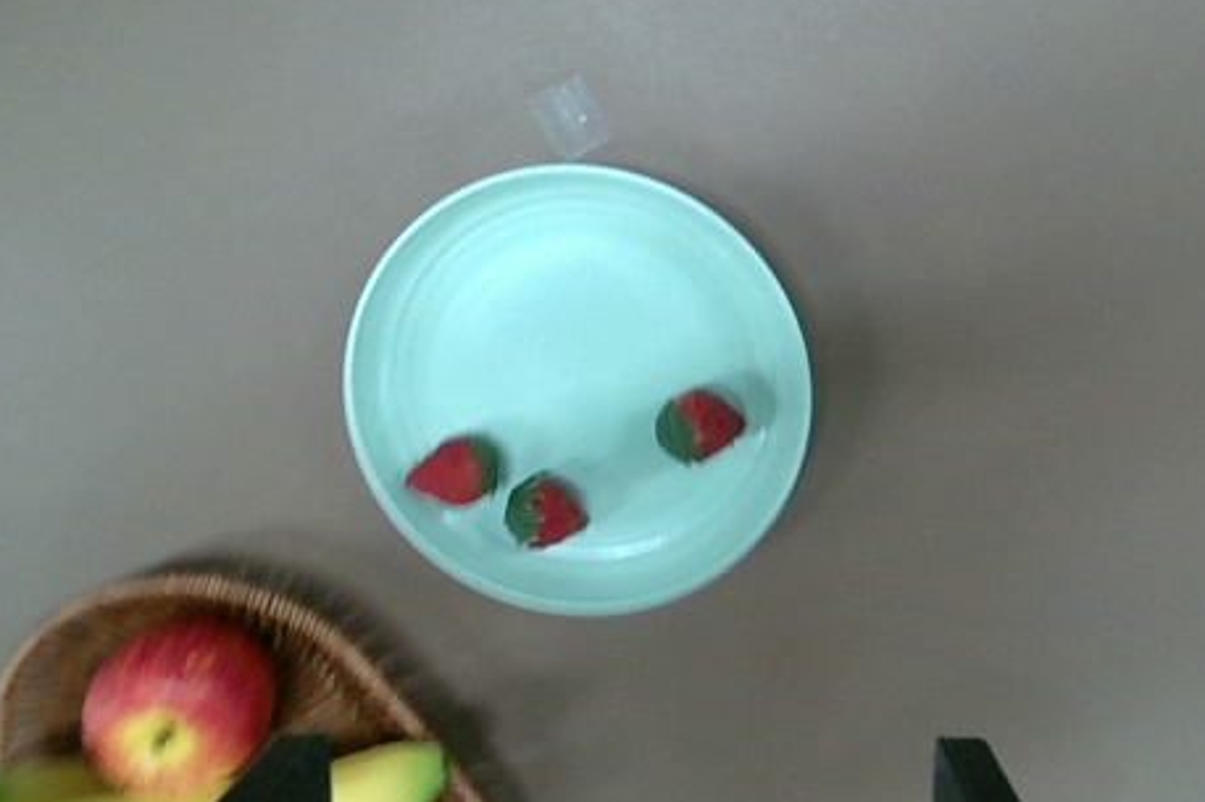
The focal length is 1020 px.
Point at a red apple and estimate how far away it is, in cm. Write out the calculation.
Position in the image: (180, 703)
Edges: (152, 626), (204, 784)
Size in the image = √((204 - 152)² + (784 - 626)²) = 166 px
True size ≈ 7.1 cm
Distance from the camera = focal length × true size / size in the image = 1020 × 7.1 / 166 = 43.6 cm
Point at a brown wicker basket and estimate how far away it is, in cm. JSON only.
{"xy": [338, 690], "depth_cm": 48.2}
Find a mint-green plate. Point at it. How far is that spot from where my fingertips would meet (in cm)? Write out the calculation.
Where the fingertips would meet: at (636, 759), depth ≈ 16.4 cm
Mint-green plate: at (553, 298), depth ≈ 43.5 cm
Forward = object depth - fingertip depth = 43.5 - 16.4 = 27.1 cm
Right of the fingertips ≈ -5.2 cm
Down from the fingertips ≈ -9.5 cm
Straight-line distance = √(forward² + right² + down²) = √(27.1² + (-5.2)² + (-9.5)²) = 29.2 cm
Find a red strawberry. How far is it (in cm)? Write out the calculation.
Position in the image: (456, 474)
Edges: (414, 469), (498, 469)
Size in the image = 498 - 414 = 84 px
True size ≈ 3.5 cm
Distance from the camera = focal length × true size / size in the image = 1020 × 3.5 / 84 = 42.5 cm
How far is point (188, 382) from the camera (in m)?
0.456
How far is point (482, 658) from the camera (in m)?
0.491
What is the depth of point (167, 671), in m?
0.429
